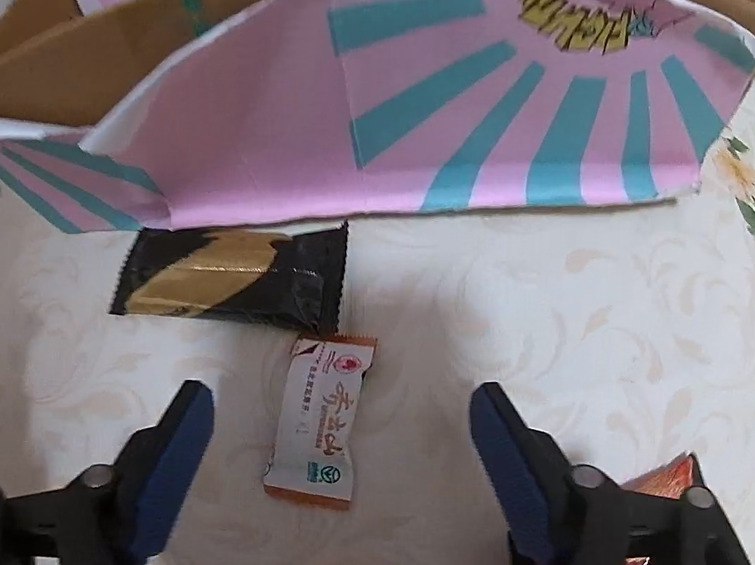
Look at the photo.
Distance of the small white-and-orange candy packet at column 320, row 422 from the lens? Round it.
About 13 cm.
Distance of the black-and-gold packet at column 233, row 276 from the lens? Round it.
About 15 cm.
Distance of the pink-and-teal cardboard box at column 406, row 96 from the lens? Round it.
About 11 cm.
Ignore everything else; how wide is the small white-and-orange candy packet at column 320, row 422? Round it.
Roughly 2 cm.
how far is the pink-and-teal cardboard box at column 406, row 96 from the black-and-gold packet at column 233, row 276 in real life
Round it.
My estimate is 9 cm.
